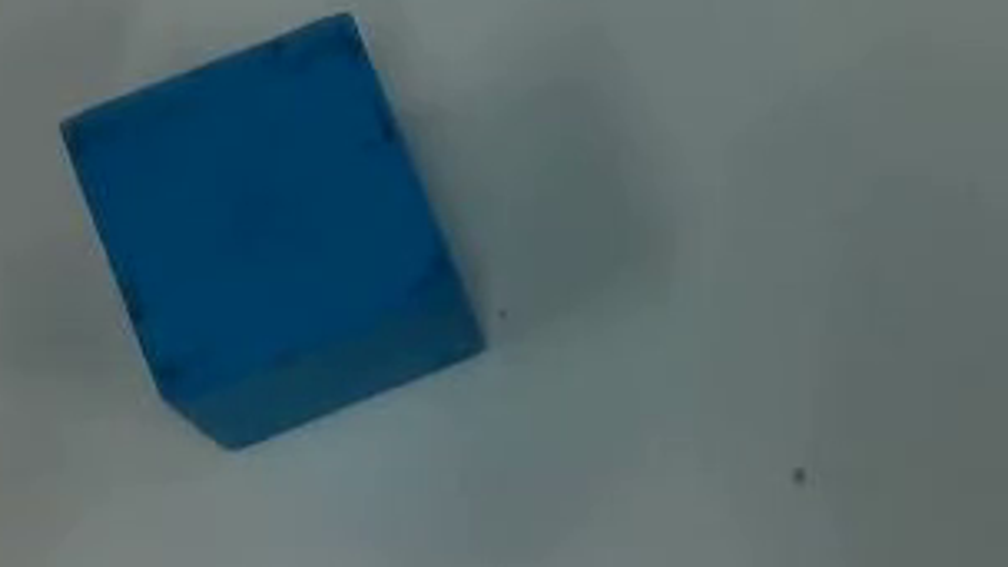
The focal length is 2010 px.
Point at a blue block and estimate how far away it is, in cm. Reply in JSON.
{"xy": [266, 223], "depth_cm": 31.2}
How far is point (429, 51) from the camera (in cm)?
37.3
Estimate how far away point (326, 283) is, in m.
0.309
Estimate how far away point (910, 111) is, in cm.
36.6
